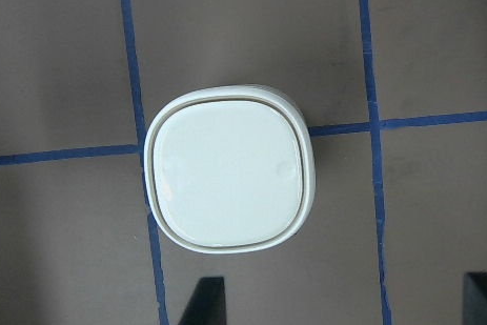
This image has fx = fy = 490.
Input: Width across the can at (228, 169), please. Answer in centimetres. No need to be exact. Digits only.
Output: 14
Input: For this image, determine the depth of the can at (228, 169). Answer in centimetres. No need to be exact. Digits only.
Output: 39
